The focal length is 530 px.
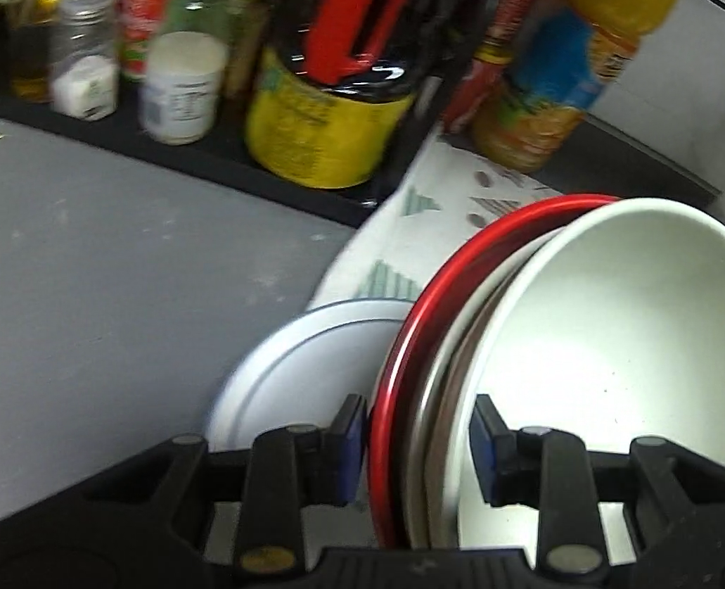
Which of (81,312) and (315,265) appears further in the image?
(315,265)

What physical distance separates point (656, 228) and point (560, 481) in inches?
4.43

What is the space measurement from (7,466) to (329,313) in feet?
0.679

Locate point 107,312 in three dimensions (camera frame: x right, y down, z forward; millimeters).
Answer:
(-153, 11, 287)

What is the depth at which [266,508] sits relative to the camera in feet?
0.245

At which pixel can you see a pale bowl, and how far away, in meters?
[632, 355], 0.187 meters

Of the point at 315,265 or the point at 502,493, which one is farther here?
the point at 315,265

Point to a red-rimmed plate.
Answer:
[400, 348]

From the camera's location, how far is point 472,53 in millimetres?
250

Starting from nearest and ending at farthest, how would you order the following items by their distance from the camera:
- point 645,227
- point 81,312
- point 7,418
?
point 645,227 < point 7,418 < point 81,312

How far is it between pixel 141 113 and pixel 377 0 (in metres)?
0.190

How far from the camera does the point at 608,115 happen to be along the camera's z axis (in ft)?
1.654

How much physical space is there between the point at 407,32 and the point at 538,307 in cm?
18.8

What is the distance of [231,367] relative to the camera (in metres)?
0.297

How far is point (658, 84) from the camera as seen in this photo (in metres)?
0.457

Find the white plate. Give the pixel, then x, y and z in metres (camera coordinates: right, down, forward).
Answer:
[287,369], at (-0.040, 0.040, 0.273)

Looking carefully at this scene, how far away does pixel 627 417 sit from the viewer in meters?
0.187

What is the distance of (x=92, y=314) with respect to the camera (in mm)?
283

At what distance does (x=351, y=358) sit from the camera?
0.293 m

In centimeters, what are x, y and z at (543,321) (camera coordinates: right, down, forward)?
(6.7, 1.0, 18.5)
